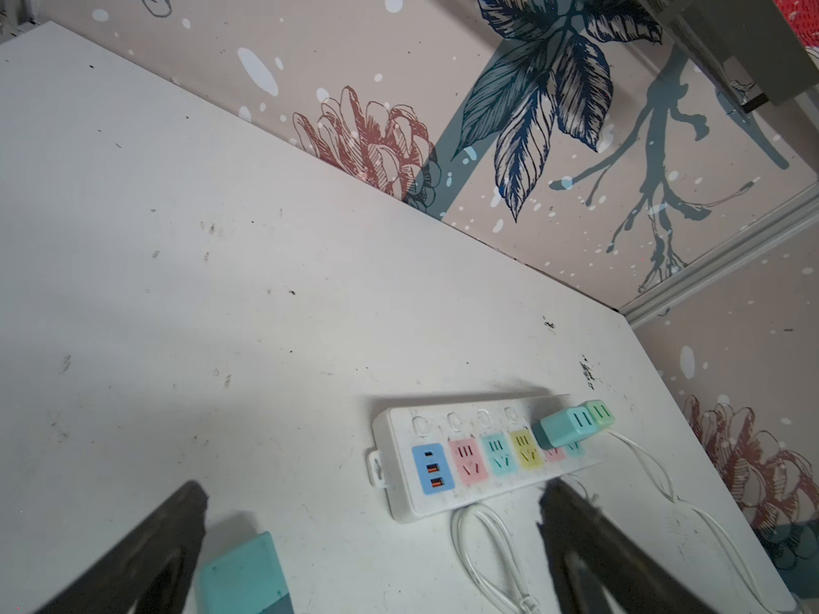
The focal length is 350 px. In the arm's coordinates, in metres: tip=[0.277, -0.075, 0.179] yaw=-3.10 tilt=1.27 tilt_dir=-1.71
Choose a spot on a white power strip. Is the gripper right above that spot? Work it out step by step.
White power strip: at (453, 455)
Where the gripper would land: (235, 573)
Gap right in the picture ≈ 0.163 m
Gap up in the picture ≈ 0.084 m
Picture right, in the arm's axes = (cos(yaw), sin(yaw)) = (cos(-3.10), sin(-3.10)) = (-0.999, -0.042)
Picture up, in the arm's axes = (-sin(yaw), cos(yaw)) = (0.042, -0.999)
Move = gap right × picture right + gap up × picture up = 0.163 × (-0.999, -0.042) + 0.084 × (0.042, -0.999) = (-0.159, -0.091) m
Goal = tip + move = (0.277, -0.075) + (-0.159, -0.091) = (0.118, -0.166) m
Distance to move = √((-0.159)² + (-0.091)²) = 0.183 m
Lined up (within 0.02 m)? 0.183 ≥ 0.02, so no
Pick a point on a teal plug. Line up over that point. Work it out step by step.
Teal plug: at (566, 427)
Where the gripper would land: (235, 573)
Gap right in the picture ≈ 0.281 m
Gap up in the picture ≈ 0.117 m
Picture right, in the arm's axes = (cos(yaw), sin(yaw)) = (cos(-3.10), sin(-3.10)) = (-0.999, -0.042)
Picture up, in the arm's axes = (-sin(yaw), cos(yaw)) = (0.042, -0.999)
Move = gap right × picture right + gap up × picture up = 0.281 × (-0.999, -0.042) + 0.117 × (0.042, -0.999) = (-0.276, -0.129) m
Goal = tip + move = (0.277, -0.075) + (-0.276, -0.129) = (0.001, -0.204) m
Distance to move = √((-0.276)² + (-0.129)²) = 0.305 m
Lined up before moving (within 0.02 m)? 0.305 ≥ 0.02, so no
